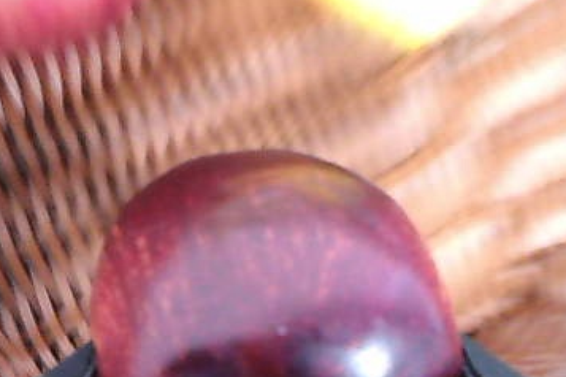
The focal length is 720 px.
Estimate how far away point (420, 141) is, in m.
0.197
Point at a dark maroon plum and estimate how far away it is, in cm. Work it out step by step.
Location: (273, 327)
Endpoints: (98, 365), (450, 315)
Span in pixels = √((450 - 98)² + (365 - 315)²) = 356 px
Real span ≈ 5.5 cm
Distance from the camera = focal length × real span / span in pixels = 720 × 5.5 / 356 = 11.1 cm
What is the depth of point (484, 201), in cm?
19.7
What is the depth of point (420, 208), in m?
0.198
